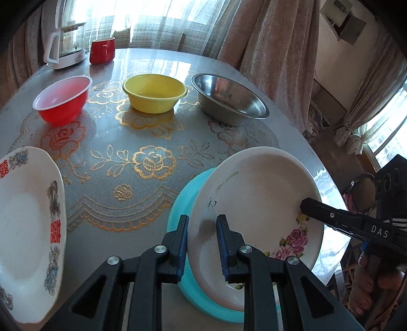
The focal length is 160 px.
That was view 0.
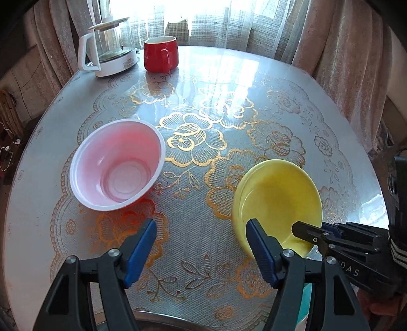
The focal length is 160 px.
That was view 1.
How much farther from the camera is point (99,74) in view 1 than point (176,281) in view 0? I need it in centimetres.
24.7 centimetres

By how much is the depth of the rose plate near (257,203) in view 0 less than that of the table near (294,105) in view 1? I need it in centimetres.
19.7 centimetres

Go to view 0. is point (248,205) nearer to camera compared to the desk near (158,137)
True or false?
true

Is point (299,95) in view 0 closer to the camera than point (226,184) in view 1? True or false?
false

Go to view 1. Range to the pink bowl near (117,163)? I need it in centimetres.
19.8 centimetres

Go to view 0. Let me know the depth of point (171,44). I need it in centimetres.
70.8 centimetres

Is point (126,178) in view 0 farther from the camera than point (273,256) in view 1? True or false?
true

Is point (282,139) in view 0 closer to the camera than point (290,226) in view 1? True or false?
false

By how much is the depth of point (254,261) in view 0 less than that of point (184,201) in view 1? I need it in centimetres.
12.2 centimetres

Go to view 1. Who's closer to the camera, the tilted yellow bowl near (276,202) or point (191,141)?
the tilted yellow bowl near (276,202)

